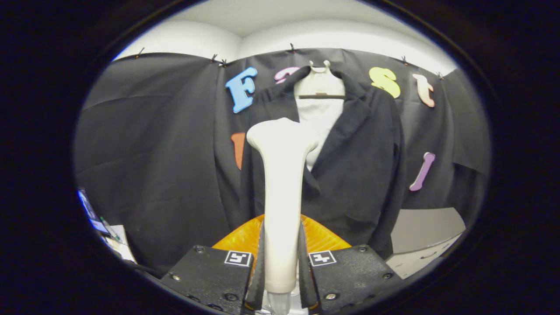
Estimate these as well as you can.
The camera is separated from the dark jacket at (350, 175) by 29.2 cm.
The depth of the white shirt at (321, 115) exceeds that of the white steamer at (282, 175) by 17.5 cm.
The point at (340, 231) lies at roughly 29.9 cm from the camera.
